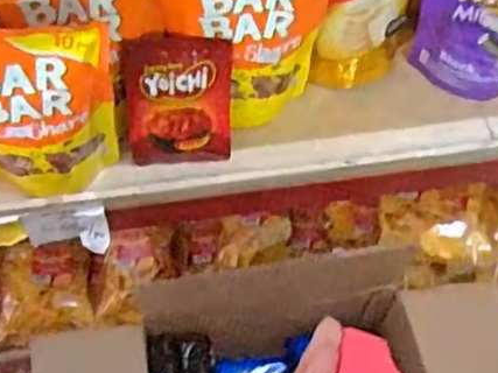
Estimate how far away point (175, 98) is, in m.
0.682
